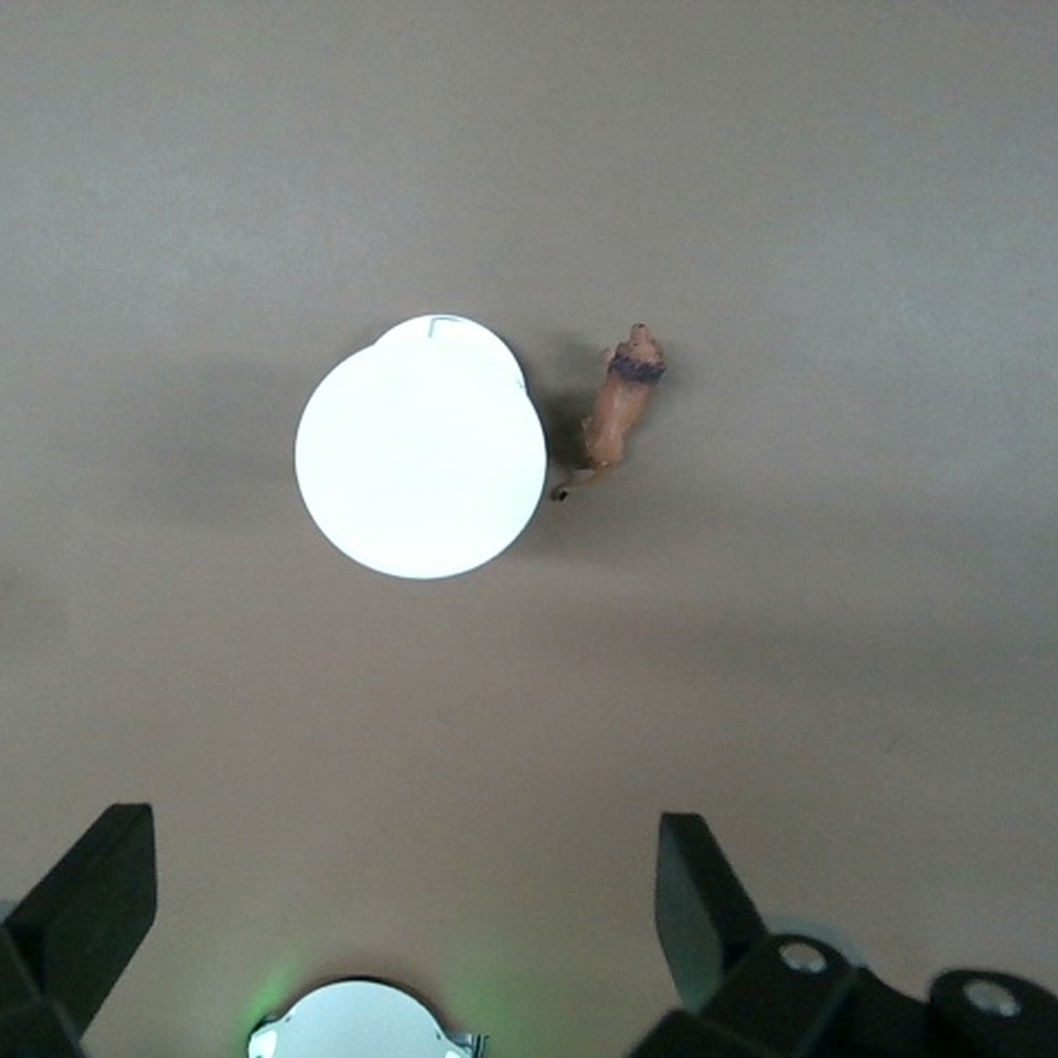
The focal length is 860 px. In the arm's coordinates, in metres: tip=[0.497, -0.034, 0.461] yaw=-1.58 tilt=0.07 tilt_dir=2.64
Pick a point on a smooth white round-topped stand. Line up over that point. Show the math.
Smooth white round-topped stand: at (422, 450)
Going straight down, the gripper lands at: (468, 528)
Offset right in the image ≈ -0.014 m
Offset up in the image ≈ 0.068 m
Image right, in the arm's axes = (cos(yaw), sin(yaw)) = (cos(-1.58), sin(-1.58)) = (-0.009, -1.000)
Image up, in the arm's axes = (-sin(yaw), cos(yaw)) = (1.000, -0.009)
Move = offset right · image right + offset up · image up = -0.014 · (-0.009, -1.000) + 0.068 · (1.000, -0.009) = (0.068, 0.013) m
Target = tip + move = (0.497, -0.034) + (0.068, 0.013) = (0.565, -0.021) m
Distance to move = √(0.068² + 0.013²) = 0.069 m
Lined up before the move (within 0.02 m)? 0.069 ≥ 0.02, so no
